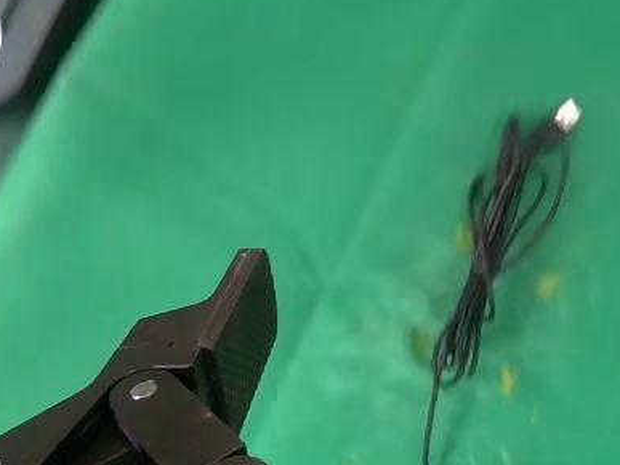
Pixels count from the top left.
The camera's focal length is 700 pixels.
From the viewpoint of this photo, pixel (572, 97) is 39.2 cm away.
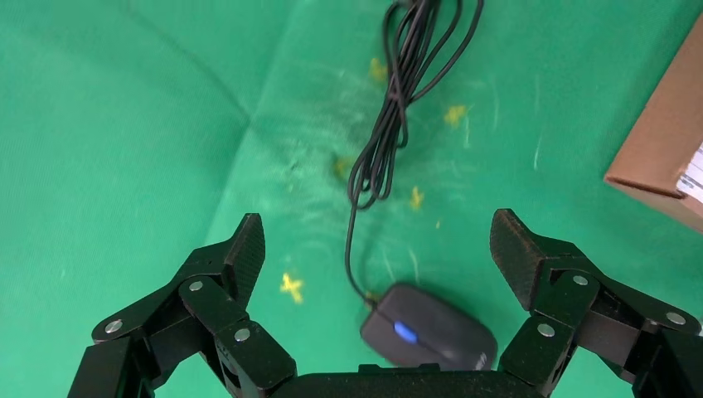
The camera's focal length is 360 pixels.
From the viewpoint of this photo, pixel (143, 140) is 18.9 cm away.
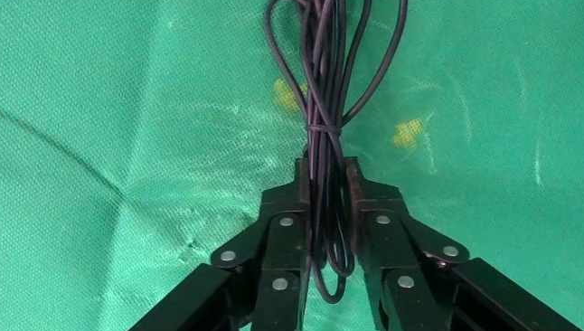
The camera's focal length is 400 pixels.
From the viewpoint of this photo, pixel (303, 248) is 10.2 cm away.
